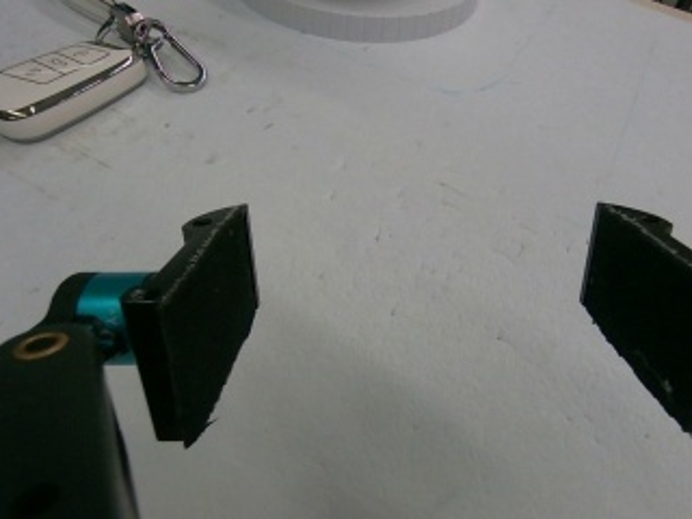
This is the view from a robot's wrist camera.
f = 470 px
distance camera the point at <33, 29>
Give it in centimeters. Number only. 25.8
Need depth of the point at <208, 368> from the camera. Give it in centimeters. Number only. 8.6
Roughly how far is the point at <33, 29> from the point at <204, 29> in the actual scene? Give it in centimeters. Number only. 8.6
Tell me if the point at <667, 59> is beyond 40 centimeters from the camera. No
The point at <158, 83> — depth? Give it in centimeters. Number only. 23.6
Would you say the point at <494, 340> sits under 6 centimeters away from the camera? No
